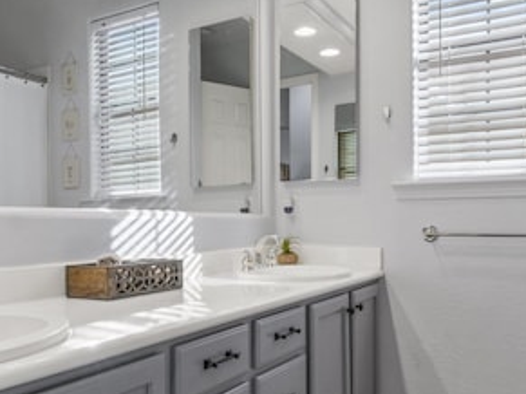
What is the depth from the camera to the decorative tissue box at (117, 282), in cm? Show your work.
Edge pixels: (64, 280), (183, 280)
Real span across the line of sight: about 34.3 cm
Span in pixels = 183 - 64 = 119 px
Focal length: about 550 px
Depth = focal length * real span / span in pixels = 550 * 34.3 / 119 = 158.5 cm
